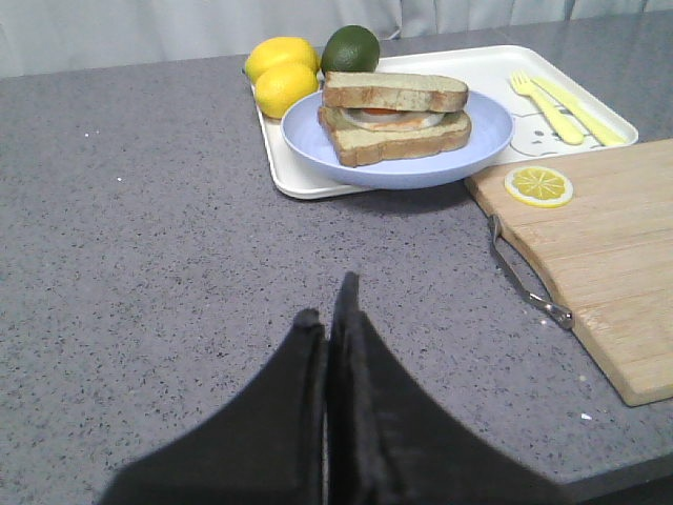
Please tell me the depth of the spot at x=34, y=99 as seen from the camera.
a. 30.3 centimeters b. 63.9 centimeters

b

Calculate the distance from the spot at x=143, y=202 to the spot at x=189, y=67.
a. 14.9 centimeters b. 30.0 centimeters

b

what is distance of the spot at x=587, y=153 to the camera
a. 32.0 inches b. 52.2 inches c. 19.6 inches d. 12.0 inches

c

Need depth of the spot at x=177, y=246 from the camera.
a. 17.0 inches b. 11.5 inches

a

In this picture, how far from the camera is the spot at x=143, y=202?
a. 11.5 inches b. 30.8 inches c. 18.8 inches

c

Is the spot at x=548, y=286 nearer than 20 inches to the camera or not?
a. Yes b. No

a

